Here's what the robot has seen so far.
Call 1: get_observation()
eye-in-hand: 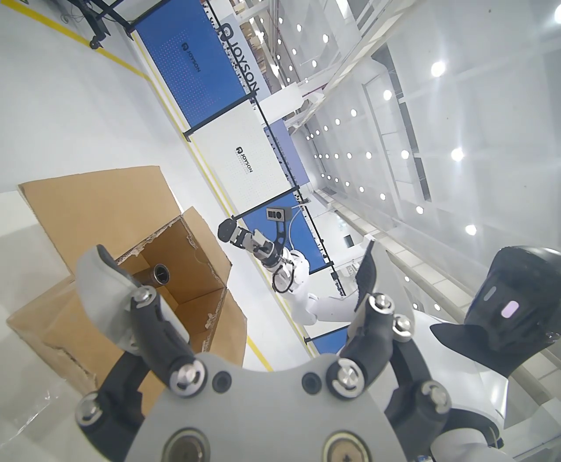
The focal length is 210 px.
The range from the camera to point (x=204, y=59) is 2.55 m.
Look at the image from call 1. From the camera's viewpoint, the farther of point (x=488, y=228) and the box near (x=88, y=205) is point (x=488, y=228).
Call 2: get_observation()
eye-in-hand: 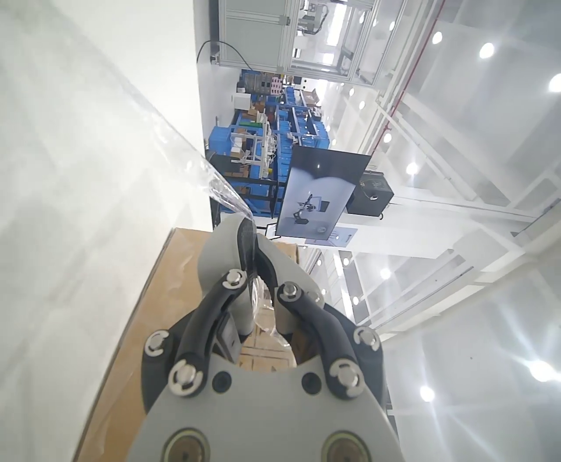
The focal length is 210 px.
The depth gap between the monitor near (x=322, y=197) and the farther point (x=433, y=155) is 1.48 m.
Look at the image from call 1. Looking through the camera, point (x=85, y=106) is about 1.37 m away.
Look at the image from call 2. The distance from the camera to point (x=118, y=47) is 0.13 m.
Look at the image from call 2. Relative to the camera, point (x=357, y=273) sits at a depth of 5.25 m.
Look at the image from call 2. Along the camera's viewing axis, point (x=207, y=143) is 2.67 m out.
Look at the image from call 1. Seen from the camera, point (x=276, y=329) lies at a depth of 3.22 m.
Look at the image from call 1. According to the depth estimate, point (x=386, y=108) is 5.50 m from the camera.
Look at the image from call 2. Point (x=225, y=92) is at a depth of 3.40 m.
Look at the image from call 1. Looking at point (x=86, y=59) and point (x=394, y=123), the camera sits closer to point (x=86, y=59).
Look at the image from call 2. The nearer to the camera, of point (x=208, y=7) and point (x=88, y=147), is point (x=88, y=147).
